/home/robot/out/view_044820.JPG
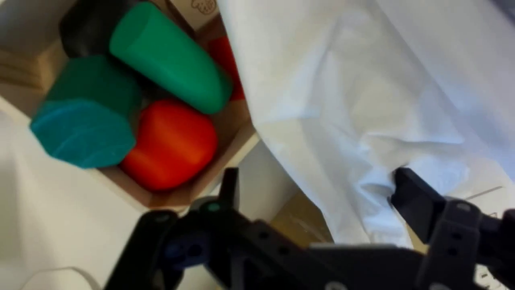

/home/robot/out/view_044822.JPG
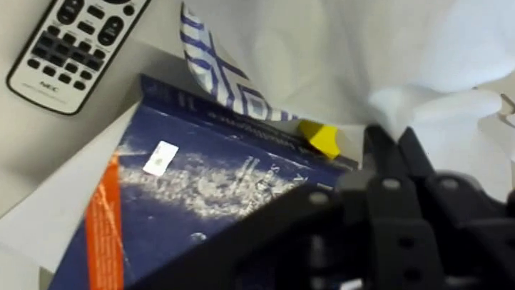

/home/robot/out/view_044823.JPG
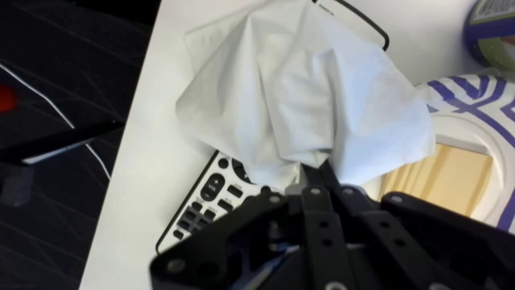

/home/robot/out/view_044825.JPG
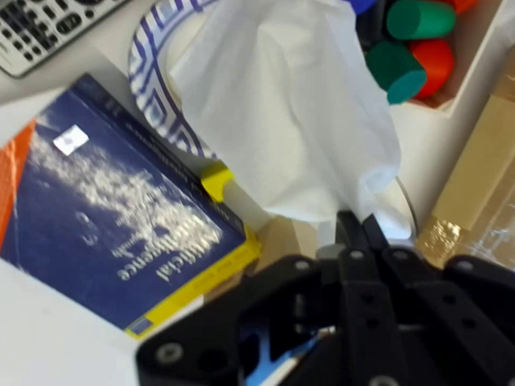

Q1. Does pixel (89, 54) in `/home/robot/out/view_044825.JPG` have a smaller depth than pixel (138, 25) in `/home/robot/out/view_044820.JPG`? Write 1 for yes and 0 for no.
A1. 0

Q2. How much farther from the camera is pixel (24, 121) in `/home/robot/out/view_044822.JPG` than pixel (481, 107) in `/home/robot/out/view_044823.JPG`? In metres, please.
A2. 0.206

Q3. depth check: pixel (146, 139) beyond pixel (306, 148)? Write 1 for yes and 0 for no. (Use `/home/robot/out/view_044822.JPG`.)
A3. 0

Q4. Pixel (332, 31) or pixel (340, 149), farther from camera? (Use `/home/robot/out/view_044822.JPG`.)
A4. pixel (340, 149)

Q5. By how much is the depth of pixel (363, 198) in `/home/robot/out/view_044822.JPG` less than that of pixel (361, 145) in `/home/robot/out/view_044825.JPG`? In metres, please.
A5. 0.023

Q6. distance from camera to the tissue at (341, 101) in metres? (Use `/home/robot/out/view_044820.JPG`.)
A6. 0.148

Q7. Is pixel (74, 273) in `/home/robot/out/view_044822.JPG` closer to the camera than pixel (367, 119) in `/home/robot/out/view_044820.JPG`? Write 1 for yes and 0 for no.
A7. 0

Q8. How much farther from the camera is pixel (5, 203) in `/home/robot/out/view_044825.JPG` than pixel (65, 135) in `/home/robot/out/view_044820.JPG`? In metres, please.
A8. 0.248

